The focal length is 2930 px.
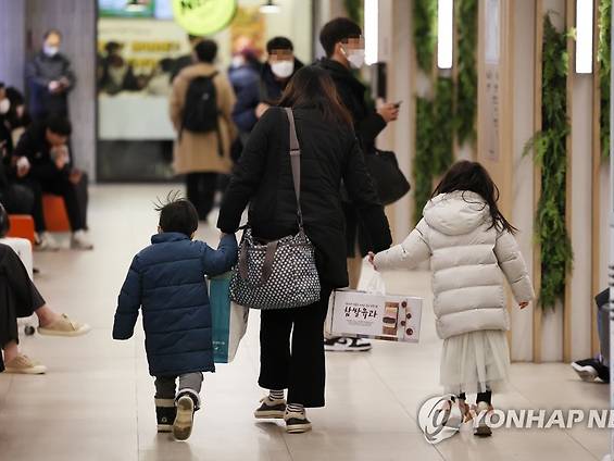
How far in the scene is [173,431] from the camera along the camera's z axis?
11902 millimetres

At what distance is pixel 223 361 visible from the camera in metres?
12.3

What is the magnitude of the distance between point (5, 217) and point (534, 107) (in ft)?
10.9

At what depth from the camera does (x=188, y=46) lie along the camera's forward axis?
40.0 m

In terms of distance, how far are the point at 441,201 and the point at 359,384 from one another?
8.50 feet

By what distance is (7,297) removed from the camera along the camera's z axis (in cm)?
1347

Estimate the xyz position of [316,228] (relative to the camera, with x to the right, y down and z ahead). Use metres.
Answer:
(0.04, -0.01, 12.06)

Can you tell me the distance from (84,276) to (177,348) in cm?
1009

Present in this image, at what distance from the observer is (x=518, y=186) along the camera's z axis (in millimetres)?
15207

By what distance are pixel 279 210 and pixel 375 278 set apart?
3530mm

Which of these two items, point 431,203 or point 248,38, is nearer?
point 431,203

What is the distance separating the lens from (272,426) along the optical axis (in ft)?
41.3

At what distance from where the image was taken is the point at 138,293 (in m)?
12.0

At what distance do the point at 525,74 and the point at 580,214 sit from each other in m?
0.80

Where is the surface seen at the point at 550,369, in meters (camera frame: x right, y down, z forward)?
(1.25, 0.71, 15.10)

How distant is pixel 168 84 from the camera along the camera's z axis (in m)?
39.9

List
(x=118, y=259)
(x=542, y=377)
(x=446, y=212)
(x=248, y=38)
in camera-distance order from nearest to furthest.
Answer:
1. (x=446, y=212)
2. (x=542, y=377)
3. (x=118, y=259)
4. (x=248, y=38)

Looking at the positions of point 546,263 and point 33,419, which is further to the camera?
point 546,263

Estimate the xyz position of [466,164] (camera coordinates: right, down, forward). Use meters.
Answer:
(0.66, -0.27, 12.14)

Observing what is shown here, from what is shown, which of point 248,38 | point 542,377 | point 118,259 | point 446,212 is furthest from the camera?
point 248,38

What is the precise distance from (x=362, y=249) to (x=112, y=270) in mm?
7466

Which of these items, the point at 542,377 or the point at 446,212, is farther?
the point at 542,377

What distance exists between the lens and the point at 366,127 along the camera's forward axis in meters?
15.5
